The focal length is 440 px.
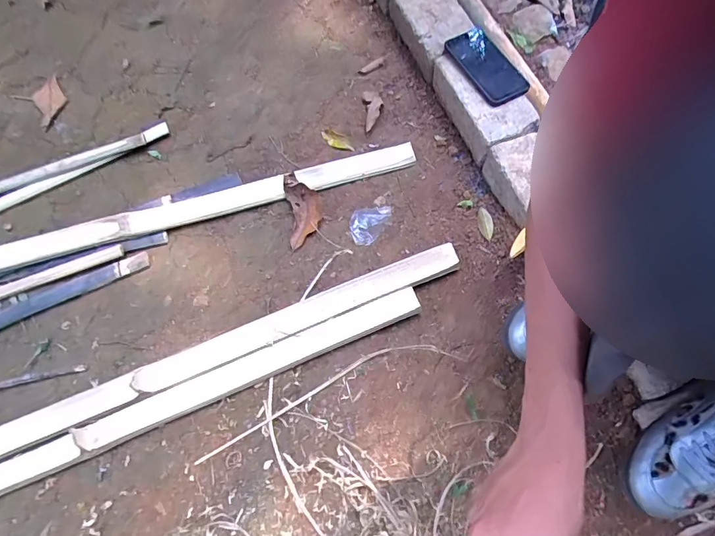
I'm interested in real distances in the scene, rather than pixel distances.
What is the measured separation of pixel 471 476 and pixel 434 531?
7.8 cm

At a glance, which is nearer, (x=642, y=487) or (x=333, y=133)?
(x=642, y=487)

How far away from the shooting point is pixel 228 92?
874mm

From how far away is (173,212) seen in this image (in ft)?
2.476

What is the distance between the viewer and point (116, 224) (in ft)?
2.436

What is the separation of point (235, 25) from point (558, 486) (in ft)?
3.298

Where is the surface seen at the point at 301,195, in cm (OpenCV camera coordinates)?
(-9.3, -12.3, 75.3)

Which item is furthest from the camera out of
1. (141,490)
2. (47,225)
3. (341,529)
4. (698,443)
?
(47,225)

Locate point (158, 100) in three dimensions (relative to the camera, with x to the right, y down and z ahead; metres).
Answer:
(-0.385, -0.325, 0.888)

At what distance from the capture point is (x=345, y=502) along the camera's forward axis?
0.560 meters

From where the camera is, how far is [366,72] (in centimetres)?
87.8

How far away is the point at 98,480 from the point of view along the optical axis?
24.17 inches

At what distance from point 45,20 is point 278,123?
676 millimetres

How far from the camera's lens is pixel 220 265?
0.733 metres

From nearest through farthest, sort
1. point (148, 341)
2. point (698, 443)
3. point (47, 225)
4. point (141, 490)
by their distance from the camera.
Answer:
point (698, 443)
point (141, 490)
point (148, 341)
point (47, 225)

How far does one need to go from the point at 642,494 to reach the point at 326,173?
63.0 cm

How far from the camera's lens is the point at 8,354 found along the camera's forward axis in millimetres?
695

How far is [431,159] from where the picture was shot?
2.585 feet

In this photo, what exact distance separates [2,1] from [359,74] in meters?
0.853

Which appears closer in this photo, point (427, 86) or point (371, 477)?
point (371, 477)

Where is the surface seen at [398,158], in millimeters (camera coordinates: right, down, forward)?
(73, -193, 774)

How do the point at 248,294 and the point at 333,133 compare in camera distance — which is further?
the point at 333,133

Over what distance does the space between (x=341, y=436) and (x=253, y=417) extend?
0.423 ft
